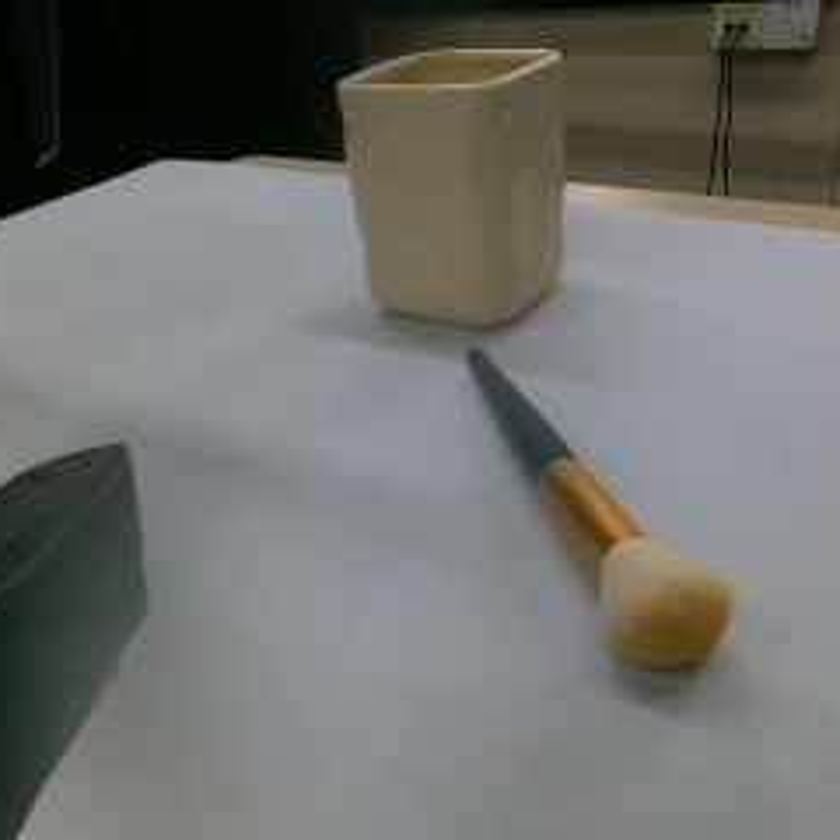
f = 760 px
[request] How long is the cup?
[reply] 13.4 cm
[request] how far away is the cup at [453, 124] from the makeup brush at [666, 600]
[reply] 20.5 cm
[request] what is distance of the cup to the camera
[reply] 29.8 cm
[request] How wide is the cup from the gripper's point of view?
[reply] 9.4 cm
